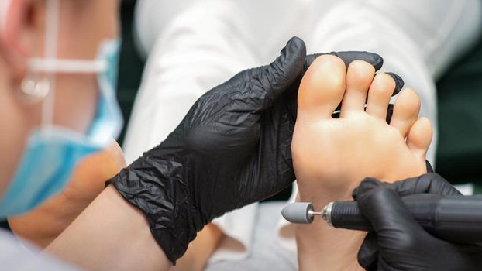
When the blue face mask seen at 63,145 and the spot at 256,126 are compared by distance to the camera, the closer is the blue face mask seen at 63,145.
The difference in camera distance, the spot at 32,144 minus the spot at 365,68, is -14 cm.
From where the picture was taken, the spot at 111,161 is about 97 cm away.
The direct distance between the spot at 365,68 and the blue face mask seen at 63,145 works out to 24 cm.
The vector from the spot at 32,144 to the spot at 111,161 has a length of 22 cm.
